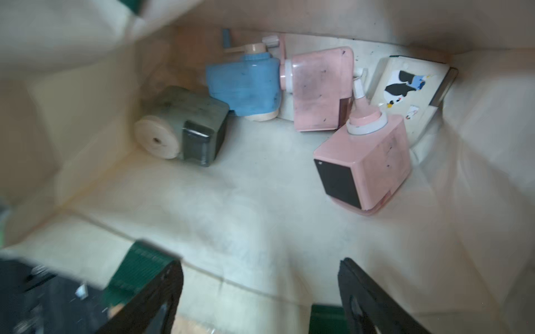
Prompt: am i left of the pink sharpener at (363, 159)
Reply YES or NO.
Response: YES

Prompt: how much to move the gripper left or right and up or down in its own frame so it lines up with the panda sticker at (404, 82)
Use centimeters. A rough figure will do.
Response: 13 to the right, 7 up

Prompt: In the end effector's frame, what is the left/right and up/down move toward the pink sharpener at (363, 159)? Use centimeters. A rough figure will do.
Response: 8 to the right, 3 up

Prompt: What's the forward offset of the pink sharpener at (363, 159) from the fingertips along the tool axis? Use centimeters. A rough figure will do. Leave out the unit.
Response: 7

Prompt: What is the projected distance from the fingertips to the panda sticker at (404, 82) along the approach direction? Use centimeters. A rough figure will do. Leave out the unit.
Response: 13

